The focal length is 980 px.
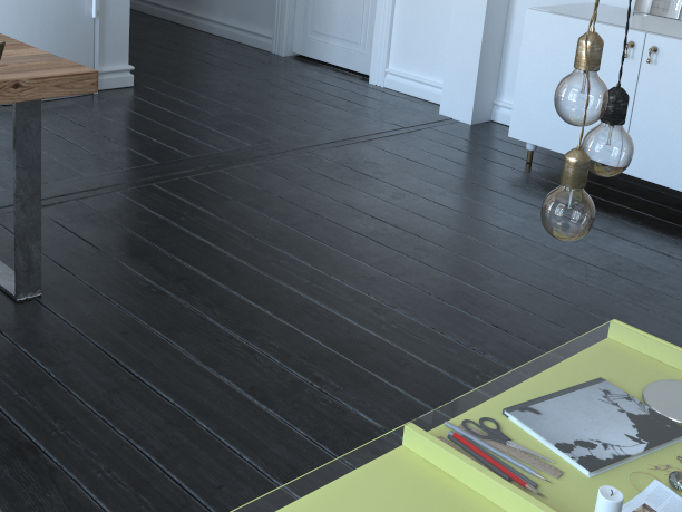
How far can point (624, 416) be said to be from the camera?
30.2 feet

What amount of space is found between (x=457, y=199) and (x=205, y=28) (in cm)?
351

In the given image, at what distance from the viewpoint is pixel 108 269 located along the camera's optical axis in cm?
318

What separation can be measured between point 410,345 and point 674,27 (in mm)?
4304

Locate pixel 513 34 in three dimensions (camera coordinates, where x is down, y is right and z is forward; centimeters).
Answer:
(-118, 92, 514)

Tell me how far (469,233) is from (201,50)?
10.6ft

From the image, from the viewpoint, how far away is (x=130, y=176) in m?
3.99

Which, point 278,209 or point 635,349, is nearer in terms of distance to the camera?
point 278,209

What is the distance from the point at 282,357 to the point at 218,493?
0.62 metres

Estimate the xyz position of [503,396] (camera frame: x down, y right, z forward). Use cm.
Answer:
(123, 144, 894)

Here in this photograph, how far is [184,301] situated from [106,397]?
0.57 meters

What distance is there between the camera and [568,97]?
4.40 ft

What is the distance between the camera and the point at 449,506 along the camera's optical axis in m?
9.50

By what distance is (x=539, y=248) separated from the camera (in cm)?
369

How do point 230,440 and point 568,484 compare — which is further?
point 568,484

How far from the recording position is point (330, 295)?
3159 millimetres

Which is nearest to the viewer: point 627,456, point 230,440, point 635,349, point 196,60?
point 230,440

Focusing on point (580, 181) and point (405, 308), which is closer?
point (580, 181)

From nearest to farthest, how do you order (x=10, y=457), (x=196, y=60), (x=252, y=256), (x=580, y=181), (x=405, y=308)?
(x=580, y=181), (x=10, y=457), (x=405, y=308), (x=252, y=256), (x=196, y=60)

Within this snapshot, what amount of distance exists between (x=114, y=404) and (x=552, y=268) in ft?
5.60

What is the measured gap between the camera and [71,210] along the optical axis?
362 centimetres

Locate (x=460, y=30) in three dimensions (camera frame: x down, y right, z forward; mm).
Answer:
(-1195, 639, 5136)

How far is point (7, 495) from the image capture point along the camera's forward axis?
6.97ft
